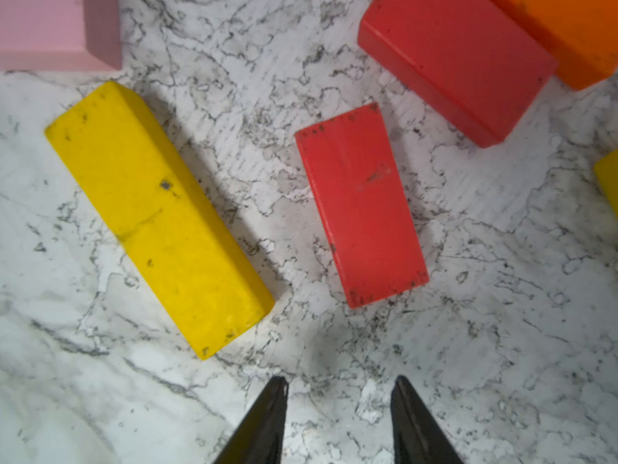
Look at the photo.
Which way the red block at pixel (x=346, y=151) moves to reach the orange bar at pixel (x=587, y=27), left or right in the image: right.
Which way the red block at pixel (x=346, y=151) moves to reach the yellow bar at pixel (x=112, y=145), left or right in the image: left.
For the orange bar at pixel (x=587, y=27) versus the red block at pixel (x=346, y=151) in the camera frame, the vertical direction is up.
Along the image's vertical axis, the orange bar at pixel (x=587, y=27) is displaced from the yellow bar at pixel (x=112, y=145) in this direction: up.
